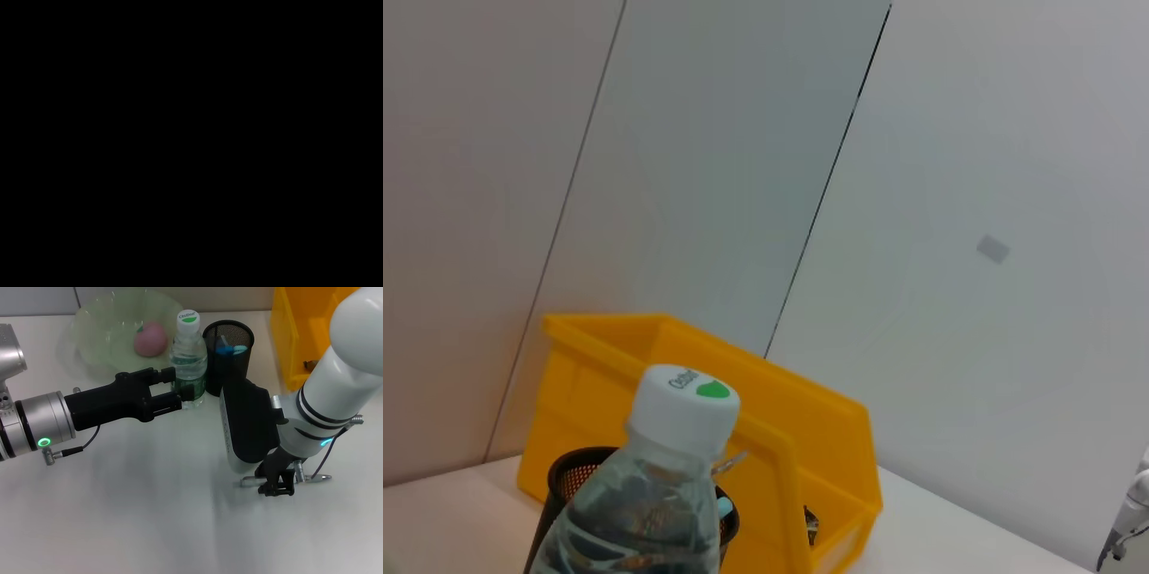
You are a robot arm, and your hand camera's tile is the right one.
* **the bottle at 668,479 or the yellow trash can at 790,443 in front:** The bottle
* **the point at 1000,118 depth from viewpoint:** 0.78 meters
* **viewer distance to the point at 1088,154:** 0.75 meters
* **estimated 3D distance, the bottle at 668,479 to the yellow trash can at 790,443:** 0.18 meters
